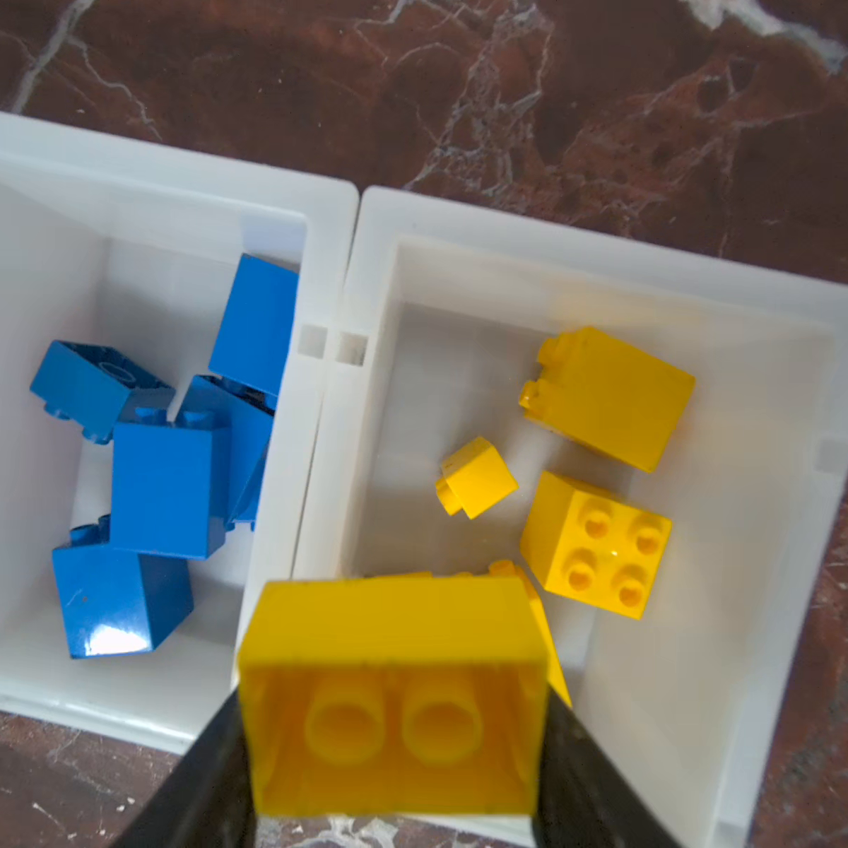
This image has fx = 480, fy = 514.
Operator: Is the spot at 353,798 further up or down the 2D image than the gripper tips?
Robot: down
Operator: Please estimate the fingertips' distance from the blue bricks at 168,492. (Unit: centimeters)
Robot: 9.4
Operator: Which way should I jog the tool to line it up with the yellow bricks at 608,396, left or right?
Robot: right
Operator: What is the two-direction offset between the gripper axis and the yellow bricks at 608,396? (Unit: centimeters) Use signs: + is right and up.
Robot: [6.8, 2.7]
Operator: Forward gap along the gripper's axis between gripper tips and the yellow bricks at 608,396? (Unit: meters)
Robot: 0.079
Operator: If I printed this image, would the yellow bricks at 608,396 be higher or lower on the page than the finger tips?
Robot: higher
